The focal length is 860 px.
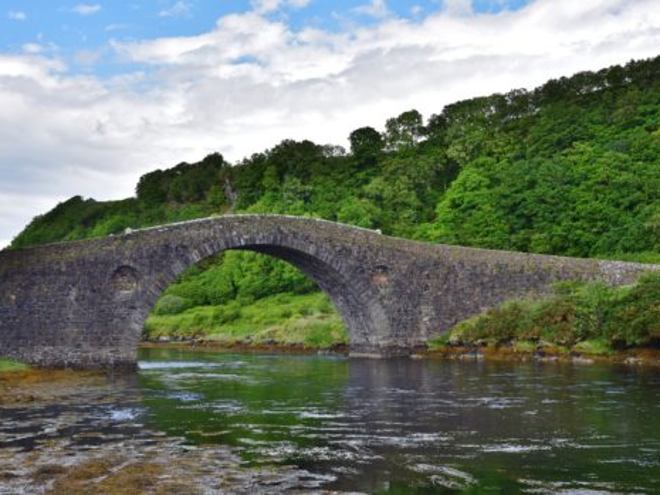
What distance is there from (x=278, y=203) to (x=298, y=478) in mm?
57790

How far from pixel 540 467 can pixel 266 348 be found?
33.4 metres

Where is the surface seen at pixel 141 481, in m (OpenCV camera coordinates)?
(-2.07, 2.57, 9.40)

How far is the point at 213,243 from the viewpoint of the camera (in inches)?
1181

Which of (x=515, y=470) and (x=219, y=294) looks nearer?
(x=515, y=470)

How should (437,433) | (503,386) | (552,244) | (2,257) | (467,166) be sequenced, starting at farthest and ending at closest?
(467,166) > (552,244) > (2,257) > (503,386) > (437,433)

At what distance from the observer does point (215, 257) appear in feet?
240

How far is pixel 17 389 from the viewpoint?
19792 mm

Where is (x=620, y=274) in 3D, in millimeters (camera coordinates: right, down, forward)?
(11833, 1097, 35283)

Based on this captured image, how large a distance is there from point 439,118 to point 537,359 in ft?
163

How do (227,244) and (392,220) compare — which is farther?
(392,220)

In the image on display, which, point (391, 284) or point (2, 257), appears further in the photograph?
point (391, 284)

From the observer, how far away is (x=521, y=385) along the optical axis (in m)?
21.2

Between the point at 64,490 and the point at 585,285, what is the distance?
1138 inches

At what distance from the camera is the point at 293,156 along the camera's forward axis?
78.0 metres

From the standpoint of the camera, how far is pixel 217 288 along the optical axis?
60911 millimetres

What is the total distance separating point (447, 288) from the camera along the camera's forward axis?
116 ft

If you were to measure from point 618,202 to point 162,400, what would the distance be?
36029 mm

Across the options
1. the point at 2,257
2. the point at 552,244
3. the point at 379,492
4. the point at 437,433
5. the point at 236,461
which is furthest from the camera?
the point at 552,244

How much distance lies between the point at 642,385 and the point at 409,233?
35952 mm

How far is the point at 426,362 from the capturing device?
31.1 meters

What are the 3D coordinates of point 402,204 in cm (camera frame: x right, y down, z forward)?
(517, -305, 6171)

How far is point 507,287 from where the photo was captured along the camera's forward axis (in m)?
35.8
